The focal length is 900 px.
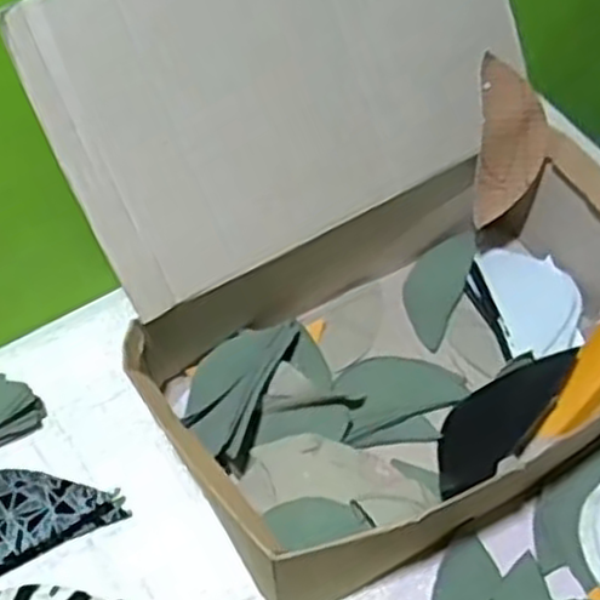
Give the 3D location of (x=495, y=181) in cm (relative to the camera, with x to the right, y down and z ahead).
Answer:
(13.5, -8.0, 64.9)

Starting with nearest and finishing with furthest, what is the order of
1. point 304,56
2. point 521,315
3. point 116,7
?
point 116,7 → point 304,56 → point 521,315

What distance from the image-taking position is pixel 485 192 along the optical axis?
2.130 ft

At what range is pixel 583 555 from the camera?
1.831ft

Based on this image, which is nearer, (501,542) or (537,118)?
(501,542)

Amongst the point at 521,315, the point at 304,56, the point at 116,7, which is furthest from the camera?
the point at 521,315

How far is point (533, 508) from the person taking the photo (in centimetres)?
58.3

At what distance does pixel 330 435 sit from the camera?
1.978 feet

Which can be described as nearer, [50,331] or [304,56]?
[304,56]

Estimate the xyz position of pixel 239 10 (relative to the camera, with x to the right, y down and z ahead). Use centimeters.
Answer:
(-3.8, -17.2, 57.2)

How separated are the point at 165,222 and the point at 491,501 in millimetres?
272

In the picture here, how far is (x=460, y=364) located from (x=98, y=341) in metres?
0.268

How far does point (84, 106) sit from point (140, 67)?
4.2cm

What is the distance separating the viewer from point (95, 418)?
637mm

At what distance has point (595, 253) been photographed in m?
0.645

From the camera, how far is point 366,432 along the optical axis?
2.003 feet

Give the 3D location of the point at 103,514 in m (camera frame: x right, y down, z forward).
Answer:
(-0.130, 0.142, 0.576)

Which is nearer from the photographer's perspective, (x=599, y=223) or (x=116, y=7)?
(x=116, y=7)

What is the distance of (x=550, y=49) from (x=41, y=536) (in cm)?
61.5

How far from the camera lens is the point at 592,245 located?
0.647m

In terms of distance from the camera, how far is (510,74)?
0.632 m

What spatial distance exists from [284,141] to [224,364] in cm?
15.7

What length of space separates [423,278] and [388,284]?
1.08 inches
